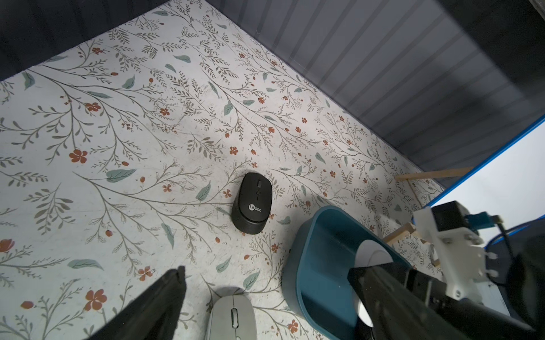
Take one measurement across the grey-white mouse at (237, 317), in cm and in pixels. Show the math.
Physical size: about 5.4 cm
Edge pixels: (209, 317), (254, 317)
Size in the image = 254 - 209 = 45 px
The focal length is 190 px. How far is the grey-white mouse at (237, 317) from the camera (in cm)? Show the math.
Distance = focal length * physical size / size in the image = 190 * 5.4 / 45 = 22.8 cm
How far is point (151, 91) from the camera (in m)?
0.33
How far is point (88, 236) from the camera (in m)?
0.22
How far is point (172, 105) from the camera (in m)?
0.34
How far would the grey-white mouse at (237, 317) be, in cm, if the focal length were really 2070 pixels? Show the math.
Distance = focal length * physical size / size in the image = 2070 * 5.4 / 45 = 248.4 cm
